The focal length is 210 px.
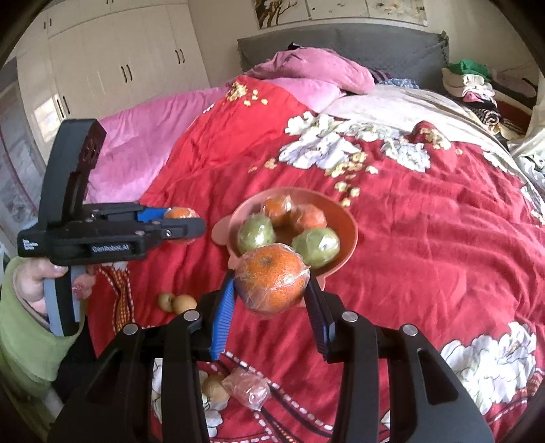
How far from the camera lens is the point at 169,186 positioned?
1.320 ft

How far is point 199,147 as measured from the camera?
0.404m

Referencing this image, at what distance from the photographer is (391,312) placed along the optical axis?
143 mm

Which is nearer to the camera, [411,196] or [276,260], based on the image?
[276,260]

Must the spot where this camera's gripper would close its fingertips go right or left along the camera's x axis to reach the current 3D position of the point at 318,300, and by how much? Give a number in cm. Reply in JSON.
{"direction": "right", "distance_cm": 2.0}

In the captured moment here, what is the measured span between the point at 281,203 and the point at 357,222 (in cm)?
9.6

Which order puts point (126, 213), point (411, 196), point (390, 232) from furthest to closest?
point (411, 196), point (390, 232), point (126, 213)

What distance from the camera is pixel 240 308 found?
19.2 centimetres

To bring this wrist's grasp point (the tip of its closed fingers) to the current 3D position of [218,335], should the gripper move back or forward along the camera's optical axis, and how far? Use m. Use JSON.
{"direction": "back", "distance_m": 0.060}

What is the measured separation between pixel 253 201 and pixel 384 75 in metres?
1.717

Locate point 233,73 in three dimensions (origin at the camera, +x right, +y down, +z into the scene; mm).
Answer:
(-453, -1857, 2056)

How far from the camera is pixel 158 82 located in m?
1.751

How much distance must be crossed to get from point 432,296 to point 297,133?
1.490 feet

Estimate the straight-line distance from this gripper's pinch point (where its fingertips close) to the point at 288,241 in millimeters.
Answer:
114

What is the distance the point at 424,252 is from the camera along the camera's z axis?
178mm

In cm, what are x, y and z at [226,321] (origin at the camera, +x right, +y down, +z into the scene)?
(-2.0, 4.4, 8.7)

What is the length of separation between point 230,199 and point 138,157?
0.890 ft

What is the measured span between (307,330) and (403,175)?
0.845ft

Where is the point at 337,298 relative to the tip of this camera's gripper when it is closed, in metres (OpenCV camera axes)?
(0.029, -0.004, -0.043)

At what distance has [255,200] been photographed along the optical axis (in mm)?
285

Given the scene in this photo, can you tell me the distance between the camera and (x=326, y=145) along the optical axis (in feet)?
1.266

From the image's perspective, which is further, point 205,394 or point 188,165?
point 188,165

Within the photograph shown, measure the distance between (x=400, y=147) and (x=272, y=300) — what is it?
391 millimetres

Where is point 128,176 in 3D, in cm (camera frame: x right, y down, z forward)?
(-30.7, -10.4, 36.8)

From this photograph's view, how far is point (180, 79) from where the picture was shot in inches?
77.43

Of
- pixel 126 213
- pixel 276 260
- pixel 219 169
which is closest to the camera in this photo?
pixel 276 260

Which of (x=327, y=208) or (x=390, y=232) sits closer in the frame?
(x=390, y=232)
